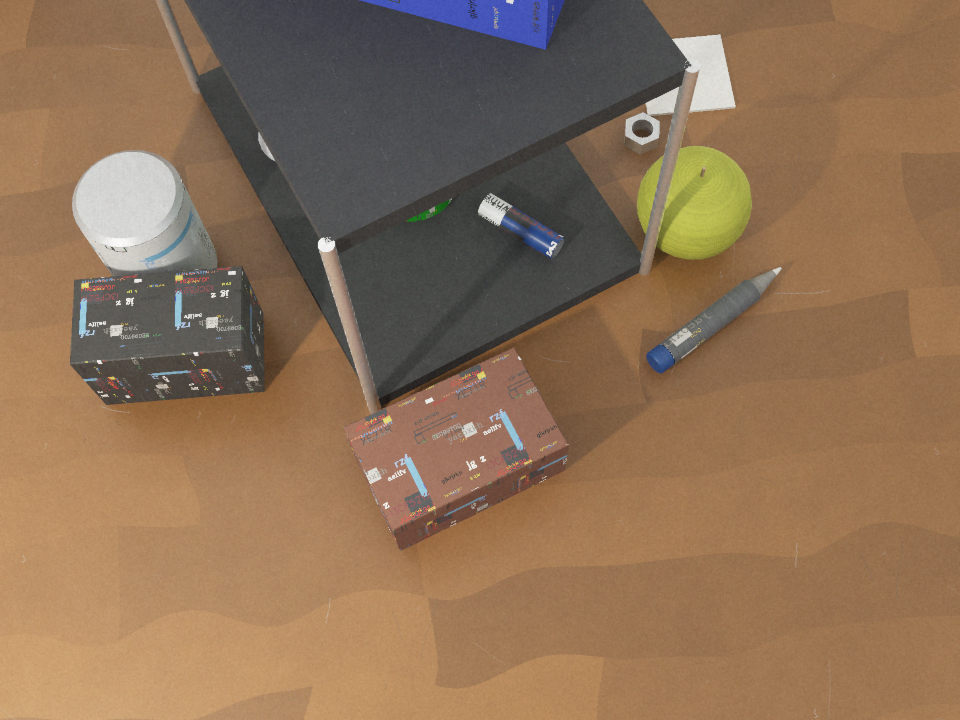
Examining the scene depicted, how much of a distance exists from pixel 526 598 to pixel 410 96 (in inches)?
13.42

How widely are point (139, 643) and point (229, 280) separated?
247 mm

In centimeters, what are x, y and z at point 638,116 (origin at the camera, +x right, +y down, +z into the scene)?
(12.2, -18.7, 91.9)

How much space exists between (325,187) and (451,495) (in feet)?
0.754

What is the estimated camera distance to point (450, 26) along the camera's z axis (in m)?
0.667

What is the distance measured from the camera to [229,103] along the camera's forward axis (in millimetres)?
929

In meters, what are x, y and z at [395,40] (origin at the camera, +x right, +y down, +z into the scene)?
(-0.047, -0.178, 0.665)

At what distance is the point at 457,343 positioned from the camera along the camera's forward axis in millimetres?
848

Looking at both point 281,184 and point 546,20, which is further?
point 281,184

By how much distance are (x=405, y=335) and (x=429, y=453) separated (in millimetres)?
113

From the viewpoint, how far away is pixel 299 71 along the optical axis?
65.8cm

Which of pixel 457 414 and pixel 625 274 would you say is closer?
pixel 457 414

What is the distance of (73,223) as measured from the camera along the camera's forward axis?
0.909 m

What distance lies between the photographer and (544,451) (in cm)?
77.1

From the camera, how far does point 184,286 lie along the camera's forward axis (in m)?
0.799

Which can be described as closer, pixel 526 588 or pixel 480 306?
pixel 526 588

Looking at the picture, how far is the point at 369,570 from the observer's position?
2.632ft
